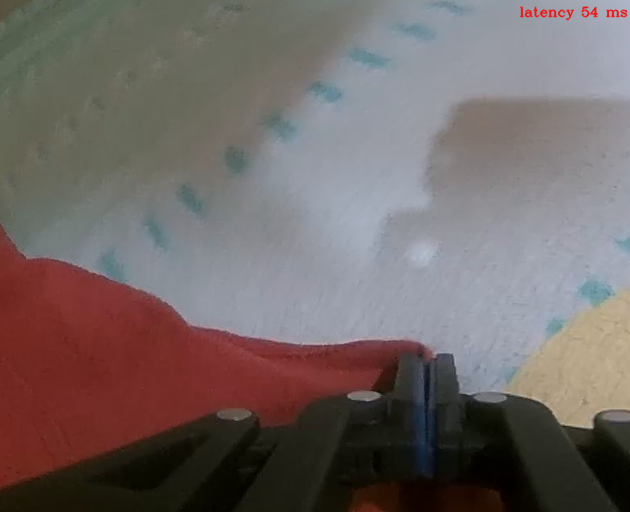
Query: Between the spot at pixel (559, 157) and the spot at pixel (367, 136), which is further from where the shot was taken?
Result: The spot at pixel (367, 136)
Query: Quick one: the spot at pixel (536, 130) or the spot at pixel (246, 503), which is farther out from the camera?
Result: The spot at pixel (536, 130)
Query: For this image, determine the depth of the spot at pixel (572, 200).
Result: 18.6 centimeters
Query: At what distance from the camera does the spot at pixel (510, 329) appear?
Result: 16.8 centimeters
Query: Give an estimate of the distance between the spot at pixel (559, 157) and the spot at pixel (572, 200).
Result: 2.1 centimeters
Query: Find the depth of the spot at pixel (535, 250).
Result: 18.0 centimeters
